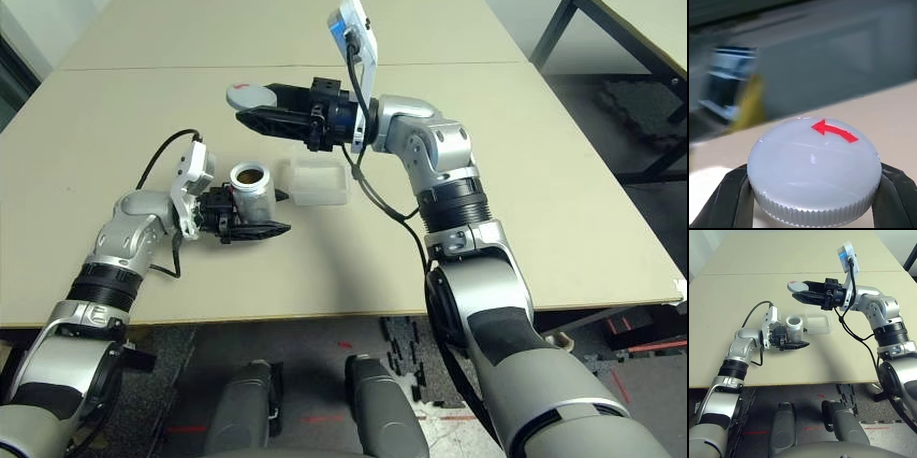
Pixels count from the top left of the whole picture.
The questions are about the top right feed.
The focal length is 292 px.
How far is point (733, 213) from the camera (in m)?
0.091
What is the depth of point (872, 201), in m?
0.110
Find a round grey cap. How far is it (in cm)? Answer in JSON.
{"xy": [814, 171], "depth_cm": 10.9}
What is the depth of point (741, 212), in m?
0.099
